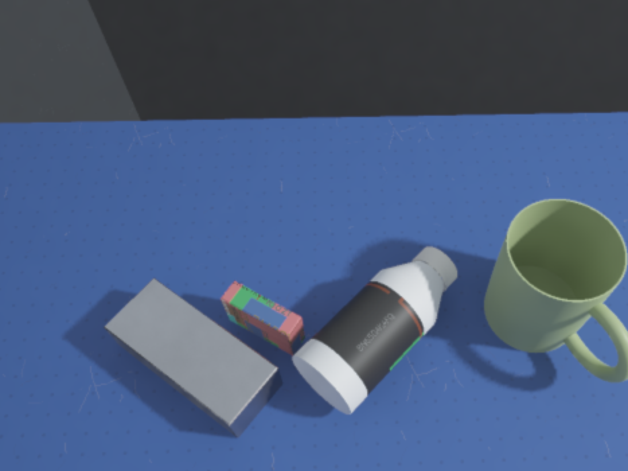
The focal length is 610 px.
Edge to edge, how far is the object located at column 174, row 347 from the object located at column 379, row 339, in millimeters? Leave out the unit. 11
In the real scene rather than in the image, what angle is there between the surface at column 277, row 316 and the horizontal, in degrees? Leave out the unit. 0
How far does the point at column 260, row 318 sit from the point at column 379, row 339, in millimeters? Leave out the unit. 79
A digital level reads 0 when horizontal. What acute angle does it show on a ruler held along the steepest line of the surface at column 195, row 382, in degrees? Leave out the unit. 0
